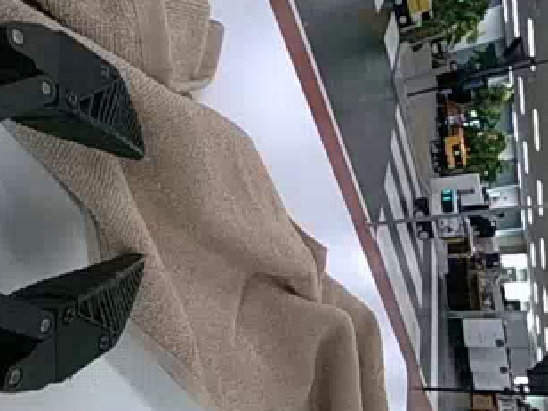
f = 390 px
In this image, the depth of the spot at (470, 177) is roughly 7.21 m.
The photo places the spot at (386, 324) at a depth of 0.73 m.
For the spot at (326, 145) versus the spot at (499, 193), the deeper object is the spot at (499, 193).
